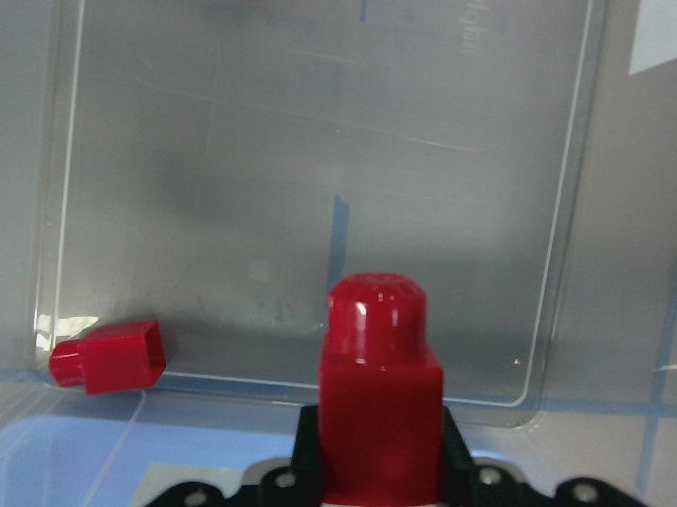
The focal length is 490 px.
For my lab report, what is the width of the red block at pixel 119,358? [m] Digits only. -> 0.039
